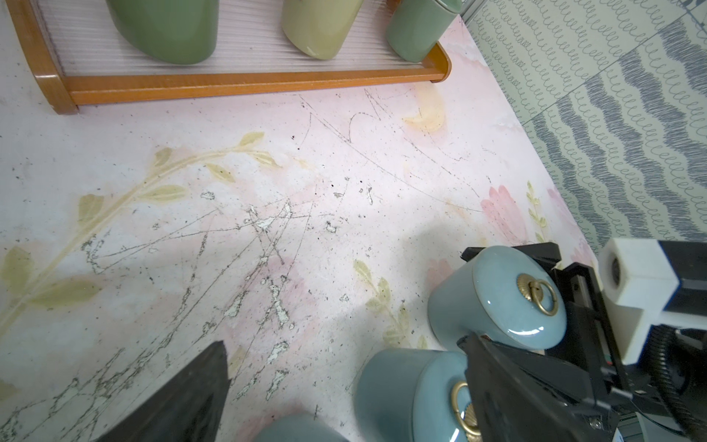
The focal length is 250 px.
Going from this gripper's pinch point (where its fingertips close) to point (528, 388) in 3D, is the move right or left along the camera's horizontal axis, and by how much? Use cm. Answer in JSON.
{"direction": "right", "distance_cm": 4.9}

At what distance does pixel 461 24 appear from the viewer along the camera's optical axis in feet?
2.08

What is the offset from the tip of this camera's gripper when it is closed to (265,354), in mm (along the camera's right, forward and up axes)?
(-62, 91, -48)

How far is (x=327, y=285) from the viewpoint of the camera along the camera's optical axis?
0.744 feet

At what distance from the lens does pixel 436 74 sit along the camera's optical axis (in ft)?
1.36

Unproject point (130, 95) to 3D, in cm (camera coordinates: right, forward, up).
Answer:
(-16.2, 18.4, 8.3)

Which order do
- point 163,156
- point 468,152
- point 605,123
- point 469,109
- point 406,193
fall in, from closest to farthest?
point 163,156, point 406,193, point 468,152, point 469,109, point 605,123

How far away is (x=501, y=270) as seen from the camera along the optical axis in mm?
205

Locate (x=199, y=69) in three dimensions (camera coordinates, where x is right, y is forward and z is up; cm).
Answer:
(-14.1, 23.4, 12.9)

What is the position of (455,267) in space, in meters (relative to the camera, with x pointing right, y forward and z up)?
(0.135, 0.313, -0.062)

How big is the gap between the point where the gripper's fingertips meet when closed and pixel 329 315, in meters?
0.13

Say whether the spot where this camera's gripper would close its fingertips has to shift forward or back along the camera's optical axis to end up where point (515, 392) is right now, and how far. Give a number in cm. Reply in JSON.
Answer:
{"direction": "back", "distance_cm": 2.6}

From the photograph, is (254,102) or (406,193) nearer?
(254,102)

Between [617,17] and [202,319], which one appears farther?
[617,17]

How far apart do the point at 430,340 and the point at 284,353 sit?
0.15m

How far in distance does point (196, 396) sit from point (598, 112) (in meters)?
0.79

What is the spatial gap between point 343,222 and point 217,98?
0.17 m

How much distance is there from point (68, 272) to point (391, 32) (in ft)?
1.48

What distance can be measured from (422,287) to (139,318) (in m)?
0.25

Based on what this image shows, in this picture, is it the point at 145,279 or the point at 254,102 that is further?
the point at 254,102

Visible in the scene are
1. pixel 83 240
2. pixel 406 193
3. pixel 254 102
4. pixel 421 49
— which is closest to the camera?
pixel 83 240

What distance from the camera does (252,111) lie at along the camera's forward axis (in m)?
0.25

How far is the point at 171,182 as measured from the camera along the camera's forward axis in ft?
0.65

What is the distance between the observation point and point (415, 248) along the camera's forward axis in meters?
0.29

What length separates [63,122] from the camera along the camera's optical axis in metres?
0.18

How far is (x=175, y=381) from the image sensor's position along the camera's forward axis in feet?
0.24

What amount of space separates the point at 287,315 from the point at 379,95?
30.5 cm
